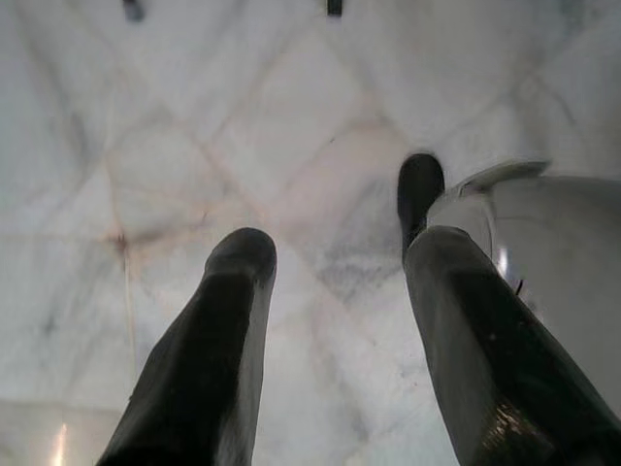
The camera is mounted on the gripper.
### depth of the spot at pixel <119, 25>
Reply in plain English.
Maybe 0.625 metres.

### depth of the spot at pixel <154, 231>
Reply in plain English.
Maybe 0.659 metres.

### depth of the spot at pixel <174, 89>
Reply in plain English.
Maybe 0.626 metres.

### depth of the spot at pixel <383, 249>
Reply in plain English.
Maybe 0.617 metres.

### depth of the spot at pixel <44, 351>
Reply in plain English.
Maybe 0.713 metres.

